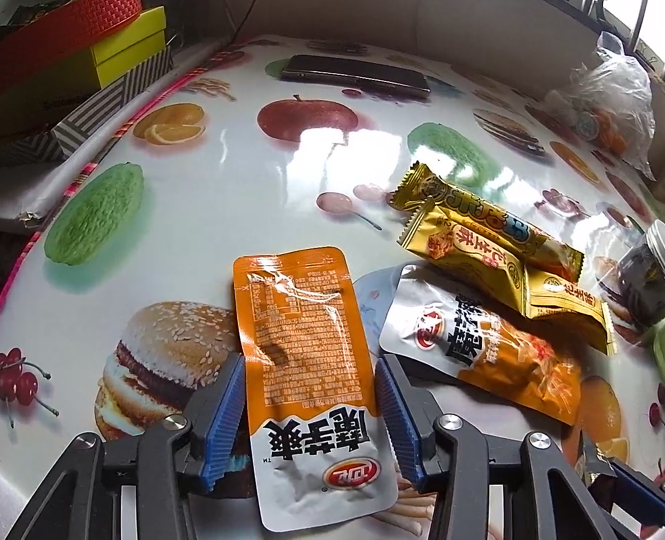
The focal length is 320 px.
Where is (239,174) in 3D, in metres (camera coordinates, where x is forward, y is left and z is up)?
(0.190, 0.059, 0.062)

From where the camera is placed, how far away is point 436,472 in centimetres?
6.2

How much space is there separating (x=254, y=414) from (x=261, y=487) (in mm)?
30

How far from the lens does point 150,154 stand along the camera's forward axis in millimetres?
196

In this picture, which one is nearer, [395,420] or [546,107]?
[395,420]

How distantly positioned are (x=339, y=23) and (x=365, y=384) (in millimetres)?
540

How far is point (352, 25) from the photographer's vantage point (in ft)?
1.34

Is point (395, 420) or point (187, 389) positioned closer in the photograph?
point (395, 420)

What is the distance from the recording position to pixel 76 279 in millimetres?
133

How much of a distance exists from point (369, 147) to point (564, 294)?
166mm

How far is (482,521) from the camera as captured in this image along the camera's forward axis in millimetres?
42

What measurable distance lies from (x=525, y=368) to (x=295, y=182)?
166mm

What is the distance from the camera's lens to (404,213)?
0.605 ft

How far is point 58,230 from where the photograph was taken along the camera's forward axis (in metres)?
0.15

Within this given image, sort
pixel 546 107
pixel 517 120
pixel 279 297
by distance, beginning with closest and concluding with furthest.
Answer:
pixel 279 297 < pixel 517 120 < pixel 546 107

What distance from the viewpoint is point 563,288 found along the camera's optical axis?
14.5cm

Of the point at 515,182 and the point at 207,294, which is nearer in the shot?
the point at 207,294

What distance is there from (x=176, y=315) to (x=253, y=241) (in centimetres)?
5.5

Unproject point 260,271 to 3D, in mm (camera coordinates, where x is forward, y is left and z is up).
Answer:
(143, 33, -1)

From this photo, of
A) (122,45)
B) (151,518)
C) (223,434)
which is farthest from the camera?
(122,45)

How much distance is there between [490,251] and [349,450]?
118 mm

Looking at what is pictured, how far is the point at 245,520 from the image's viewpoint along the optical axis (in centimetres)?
8.8

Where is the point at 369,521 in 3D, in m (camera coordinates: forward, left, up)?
(0.093, -0.017, -0.097)
